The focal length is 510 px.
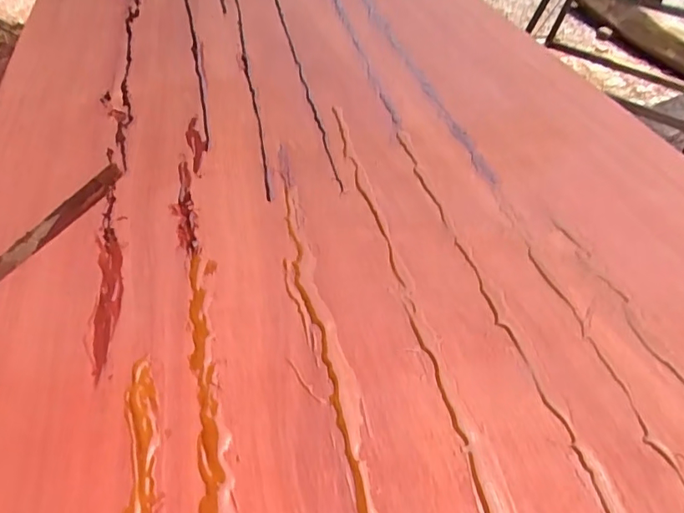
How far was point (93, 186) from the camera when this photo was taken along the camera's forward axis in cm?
30.3

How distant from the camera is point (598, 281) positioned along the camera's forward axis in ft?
1.525

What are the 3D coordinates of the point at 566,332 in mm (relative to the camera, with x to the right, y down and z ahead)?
(177, 60, 421)

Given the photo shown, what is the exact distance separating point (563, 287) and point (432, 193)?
0.515ft

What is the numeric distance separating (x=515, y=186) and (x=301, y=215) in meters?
0.225

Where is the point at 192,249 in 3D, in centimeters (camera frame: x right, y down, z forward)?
(-13.5, -0.6, 45.2)

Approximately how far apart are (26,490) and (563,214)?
0.501 metres

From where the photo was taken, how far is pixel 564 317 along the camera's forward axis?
43.1 cm

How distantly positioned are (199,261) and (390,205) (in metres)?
0.200

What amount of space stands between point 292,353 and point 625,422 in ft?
0.771

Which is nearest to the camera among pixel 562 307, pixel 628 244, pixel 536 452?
pixel 536 452

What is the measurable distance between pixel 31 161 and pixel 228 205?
0.753ft

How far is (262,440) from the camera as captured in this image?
0.338 metres

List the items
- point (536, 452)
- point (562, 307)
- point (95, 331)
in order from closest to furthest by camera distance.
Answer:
point (536, 452), point (95, 331), point (562, 307)

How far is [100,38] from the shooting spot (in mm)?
778

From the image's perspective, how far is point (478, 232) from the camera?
491 millimetres

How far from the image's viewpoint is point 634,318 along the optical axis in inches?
17.26

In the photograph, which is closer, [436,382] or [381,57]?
[436,382]

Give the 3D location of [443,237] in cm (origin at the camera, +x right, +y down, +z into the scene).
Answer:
(9.3, -1.7, 48.4)

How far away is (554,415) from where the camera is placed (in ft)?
1.210

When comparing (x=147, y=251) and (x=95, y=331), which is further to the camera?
(x=147, y=251)

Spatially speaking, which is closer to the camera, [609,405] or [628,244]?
[609,405]

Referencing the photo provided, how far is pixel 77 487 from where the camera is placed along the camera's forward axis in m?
0.312
